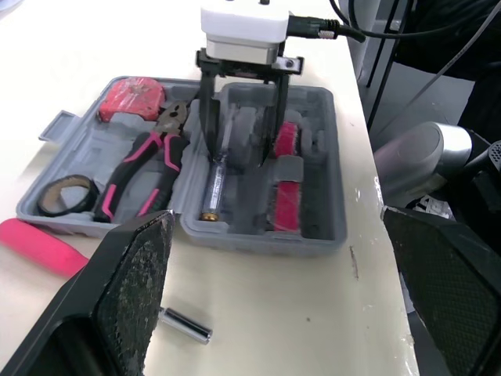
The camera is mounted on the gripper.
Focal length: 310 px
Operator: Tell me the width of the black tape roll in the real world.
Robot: I'd say 0.047 metres.
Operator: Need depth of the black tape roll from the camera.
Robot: The black tape roll sits about 0.244 metres away.
